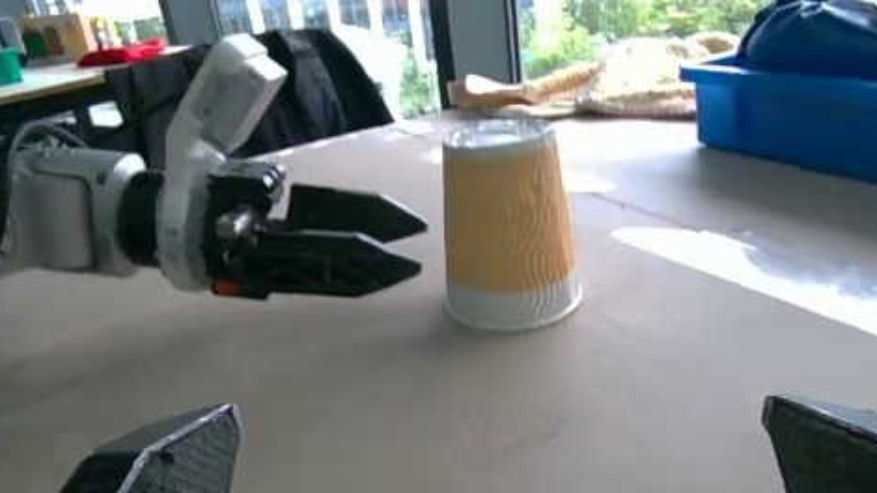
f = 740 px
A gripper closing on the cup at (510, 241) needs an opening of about 5.8 cm.
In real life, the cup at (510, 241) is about 9.7 cm long.
